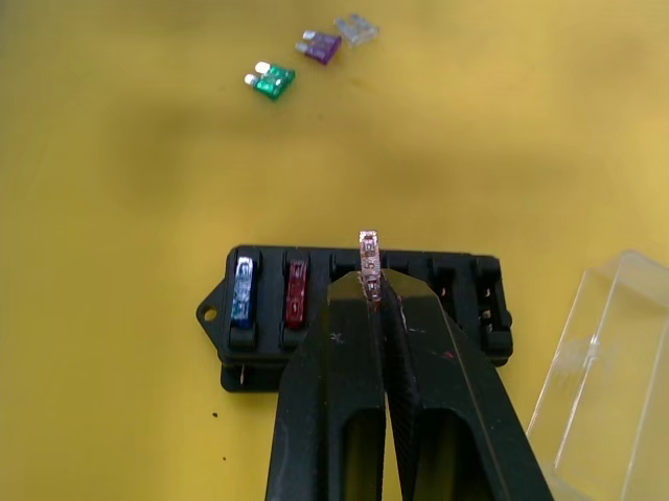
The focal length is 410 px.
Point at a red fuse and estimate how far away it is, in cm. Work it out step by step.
Position in the image: (295, 291)
Edge pixels: (293, 328), (298, 260)
Apparent span = sqrt((298 - 293)^2 + (328 - 260)^2) = 68 px
Real span ≈ 2.2 cm
Distance = focal length * real span / apparent span = 410 * 2.2 / 68 = 13.3 cm
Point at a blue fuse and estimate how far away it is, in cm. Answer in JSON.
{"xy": [243, 287], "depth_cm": 12.7}
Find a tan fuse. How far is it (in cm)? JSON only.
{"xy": [366, 252], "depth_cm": 10.2}
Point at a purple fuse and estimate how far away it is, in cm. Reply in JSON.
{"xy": [321, 44], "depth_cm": 19.7}
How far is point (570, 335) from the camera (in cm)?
15.6
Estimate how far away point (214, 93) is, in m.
0.183
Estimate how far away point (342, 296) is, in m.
0.077
